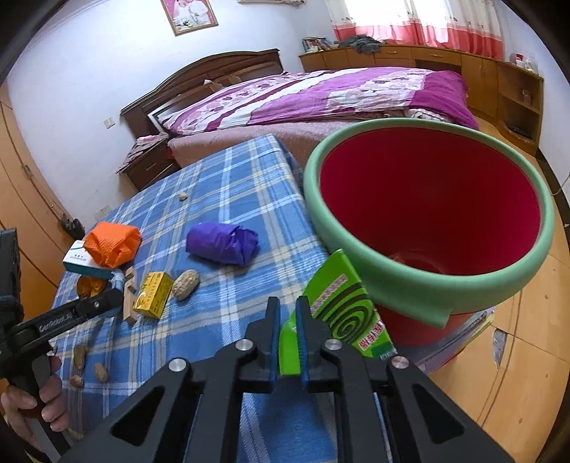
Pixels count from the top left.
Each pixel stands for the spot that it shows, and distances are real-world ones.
Between the point at x=150, y=129 and the point at x=121, y=191, the distance is 2.1 ft.
The camera is separated from the green mosquito-coil box at pixel x=342, y=310 by 0.4 ft.
Of the red trash bin at pixel x=410, y=281 and the point at x=150, y=129, the lower depth value goes to the red trash bin at pixel x=410, y=281.
